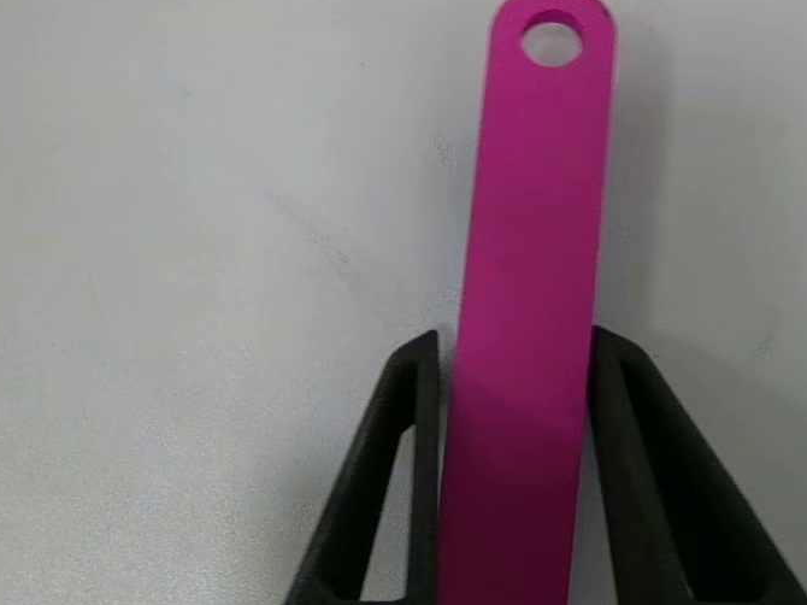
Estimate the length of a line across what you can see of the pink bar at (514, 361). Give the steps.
Real span ≈ 1.8 cm
Edge pixels: (455, 357), (586, 368)
Apparent span = √((586 − 455)² + (368 − 357)²) = 131 px
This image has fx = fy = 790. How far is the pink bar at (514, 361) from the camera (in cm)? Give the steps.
Distance from the camera = focal length × real span ÷ apparent span = 790 × 1.8 ÷ 131 = 10.9 cm
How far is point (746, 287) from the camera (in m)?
0.125
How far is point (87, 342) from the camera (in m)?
0.130
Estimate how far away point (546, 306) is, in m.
0.111
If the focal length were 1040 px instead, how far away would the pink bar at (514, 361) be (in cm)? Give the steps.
Distance from the camera = focal length × real span ÷ apparent span = 1040 × 1.8 ÷ 131 = 14.3 cm
